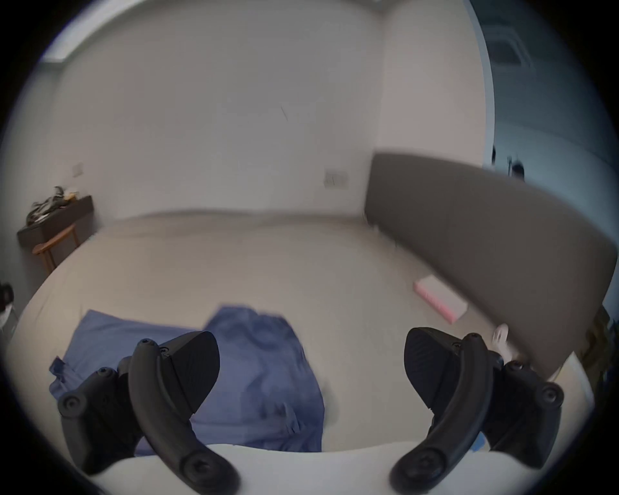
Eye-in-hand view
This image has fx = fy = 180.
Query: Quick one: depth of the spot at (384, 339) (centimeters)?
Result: 41.3
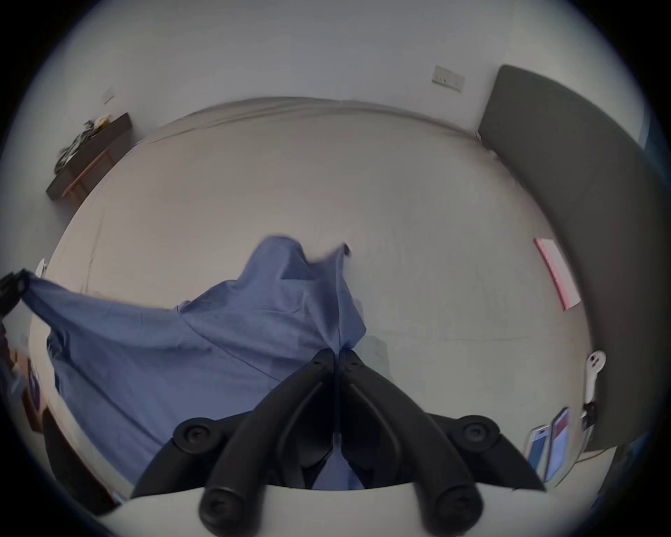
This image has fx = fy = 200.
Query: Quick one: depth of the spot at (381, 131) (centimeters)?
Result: 54.4
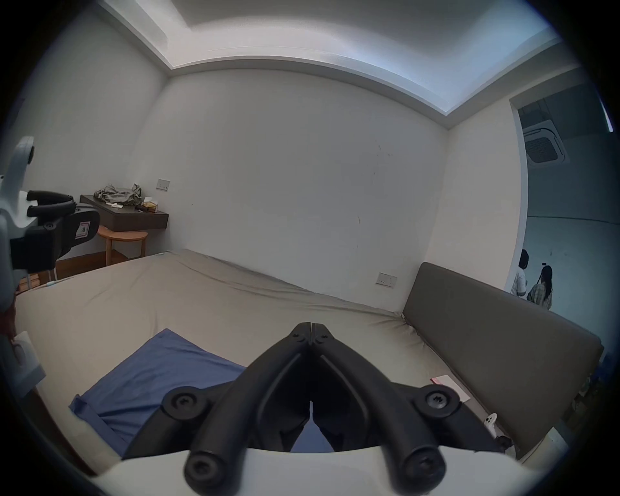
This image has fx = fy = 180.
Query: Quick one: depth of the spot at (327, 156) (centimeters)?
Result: 131.0
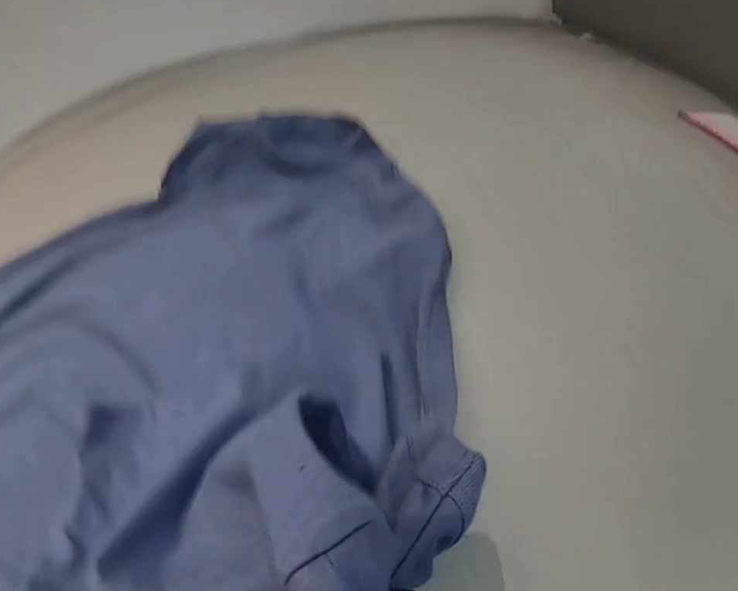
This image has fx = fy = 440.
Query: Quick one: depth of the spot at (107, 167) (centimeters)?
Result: 58.9
